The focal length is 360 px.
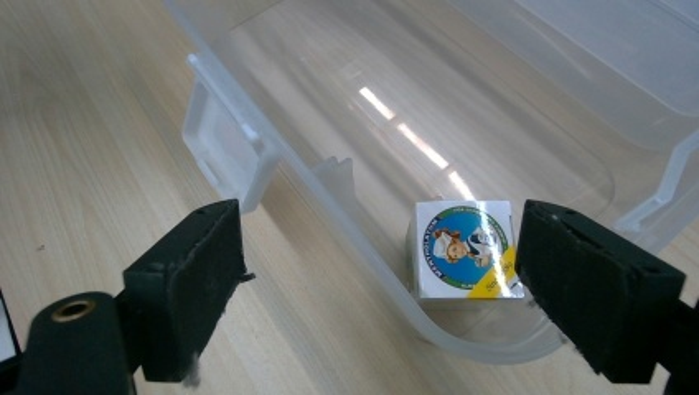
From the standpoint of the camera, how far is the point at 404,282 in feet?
0.735

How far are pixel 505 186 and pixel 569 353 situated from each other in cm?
10.9

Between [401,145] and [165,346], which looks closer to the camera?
[165,346]

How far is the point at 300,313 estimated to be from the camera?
0.221 metres

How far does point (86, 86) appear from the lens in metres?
0.335

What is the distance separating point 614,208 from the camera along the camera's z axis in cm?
23.7

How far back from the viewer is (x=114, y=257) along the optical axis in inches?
9.80

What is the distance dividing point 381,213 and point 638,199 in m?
0.172

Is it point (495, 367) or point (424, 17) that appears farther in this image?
point (424, 17)

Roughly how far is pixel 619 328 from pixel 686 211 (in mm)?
237

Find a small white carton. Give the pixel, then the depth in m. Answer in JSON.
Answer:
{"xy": [465, 250], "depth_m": 0.152}

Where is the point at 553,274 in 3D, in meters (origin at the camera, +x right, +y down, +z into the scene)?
(0.047, 0.018, 0.082)

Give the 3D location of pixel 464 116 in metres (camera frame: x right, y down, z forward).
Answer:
(0.091, -0.064, 0.283)

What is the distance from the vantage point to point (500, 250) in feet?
0.494

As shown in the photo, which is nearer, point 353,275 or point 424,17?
point 353,275

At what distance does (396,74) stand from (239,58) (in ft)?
0.486

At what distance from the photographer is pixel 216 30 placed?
35.5cm

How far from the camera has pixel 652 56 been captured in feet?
0.970
